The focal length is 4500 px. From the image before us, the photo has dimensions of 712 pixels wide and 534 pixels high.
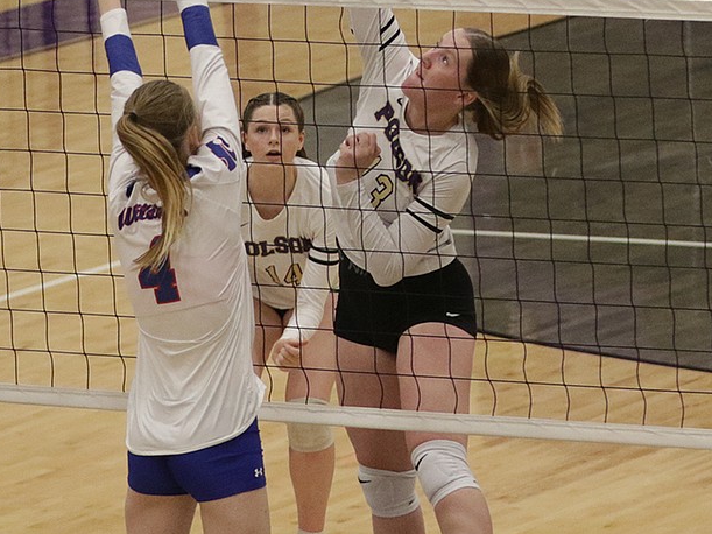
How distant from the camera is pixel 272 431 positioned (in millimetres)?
15398

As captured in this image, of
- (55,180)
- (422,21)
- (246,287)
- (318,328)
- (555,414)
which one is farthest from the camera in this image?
(422,21)

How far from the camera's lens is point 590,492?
14.2 m

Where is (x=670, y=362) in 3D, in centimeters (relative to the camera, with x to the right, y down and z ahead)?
(115, 35, 1643)

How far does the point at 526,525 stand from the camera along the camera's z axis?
13.6m

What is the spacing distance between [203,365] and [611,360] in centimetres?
731

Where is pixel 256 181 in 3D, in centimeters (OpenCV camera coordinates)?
(-27, -23, 1227)

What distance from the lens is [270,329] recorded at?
12.6 metres

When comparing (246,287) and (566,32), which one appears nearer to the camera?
(246,287)

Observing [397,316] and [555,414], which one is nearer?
[397,316]

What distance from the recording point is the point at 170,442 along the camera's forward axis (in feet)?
30.8

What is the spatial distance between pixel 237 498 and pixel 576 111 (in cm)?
1259

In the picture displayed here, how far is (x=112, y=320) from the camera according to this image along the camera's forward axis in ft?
58.7

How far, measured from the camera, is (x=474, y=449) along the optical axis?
15.0 metres

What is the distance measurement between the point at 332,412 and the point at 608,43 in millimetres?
16135

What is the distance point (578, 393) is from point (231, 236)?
6501mm

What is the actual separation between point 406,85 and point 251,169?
169 cm

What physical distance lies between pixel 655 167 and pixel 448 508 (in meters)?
11.5

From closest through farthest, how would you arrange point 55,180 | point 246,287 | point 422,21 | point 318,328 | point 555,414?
1. point 246,287
2. point 318,328
3. point 555,414
4. point 55,180
5. point 422,21

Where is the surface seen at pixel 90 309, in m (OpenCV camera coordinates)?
(-1.06, 0.17, 17.94)

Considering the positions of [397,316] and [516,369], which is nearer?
[397,316]

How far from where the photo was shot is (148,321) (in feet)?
31.1

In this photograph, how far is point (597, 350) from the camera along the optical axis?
16.6m
